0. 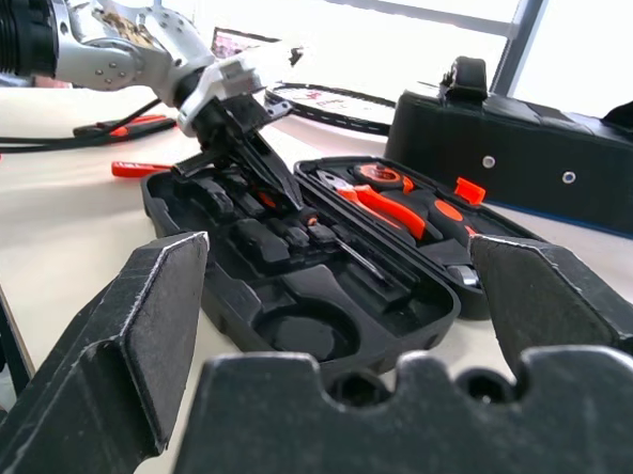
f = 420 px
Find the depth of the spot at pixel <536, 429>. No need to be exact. 4 cm
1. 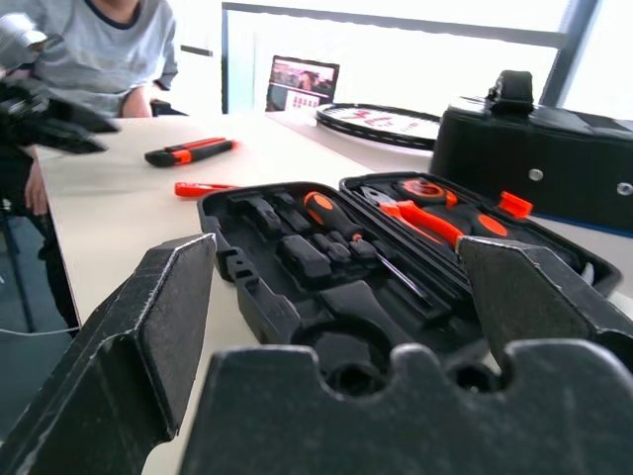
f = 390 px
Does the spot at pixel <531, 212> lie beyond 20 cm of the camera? Yes
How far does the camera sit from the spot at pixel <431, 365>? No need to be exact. 5 cm
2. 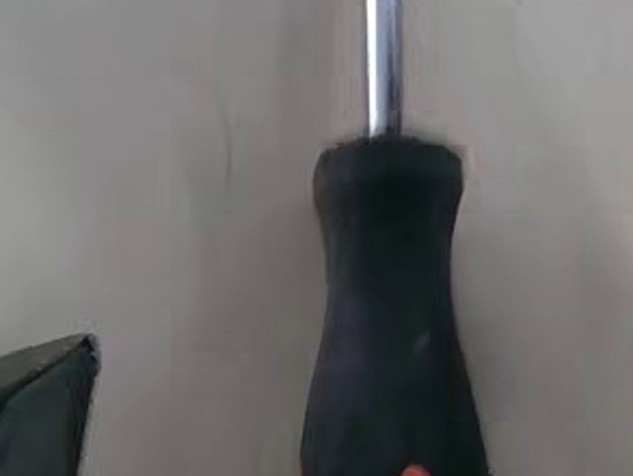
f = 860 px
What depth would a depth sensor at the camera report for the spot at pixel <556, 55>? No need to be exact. 13 cm
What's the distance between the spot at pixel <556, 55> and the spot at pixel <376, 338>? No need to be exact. 6 cm
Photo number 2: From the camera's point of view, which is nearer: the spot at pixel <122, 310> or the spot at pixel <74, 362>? The spot at pixel <74, 362>
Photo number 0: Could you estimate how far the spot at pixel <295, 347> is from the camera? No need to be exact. 22 cm
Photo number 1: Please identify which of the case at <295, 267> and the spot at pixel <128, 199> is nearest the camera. The case at <295, 267>
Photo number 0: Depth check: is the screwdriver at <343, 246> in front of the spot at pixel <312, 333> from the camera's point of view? No
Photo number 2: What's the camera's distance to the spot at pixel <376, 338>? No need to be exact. 10 cm
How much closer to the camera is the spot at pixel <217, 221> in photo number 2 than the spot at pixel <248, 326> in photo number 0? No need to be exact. 9 cm
